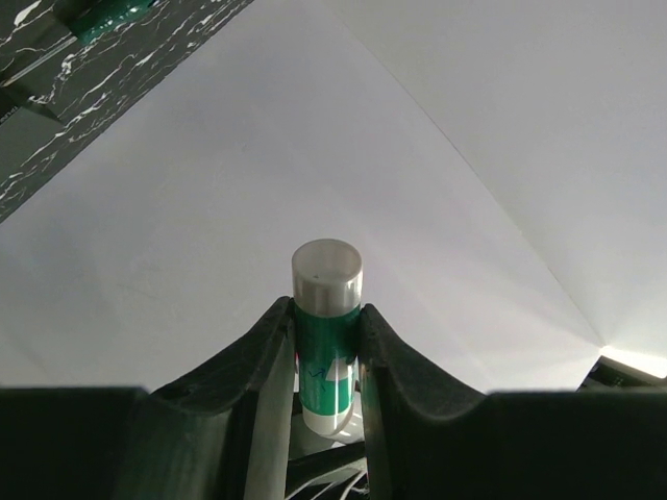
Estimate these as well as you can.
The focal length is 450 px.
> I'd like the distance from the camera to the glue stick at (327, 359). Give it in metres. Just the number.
0.133
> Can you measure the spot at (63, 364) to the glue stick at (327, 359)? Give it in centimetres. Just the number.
74.9
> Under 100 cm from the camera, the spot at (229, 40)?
Yes
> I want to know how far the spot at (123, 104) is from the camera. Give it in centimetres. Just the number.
64.4
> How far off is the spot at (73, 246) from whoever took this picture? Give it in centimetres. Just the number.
70.9
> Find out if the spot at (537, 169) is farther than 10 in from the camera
Yes
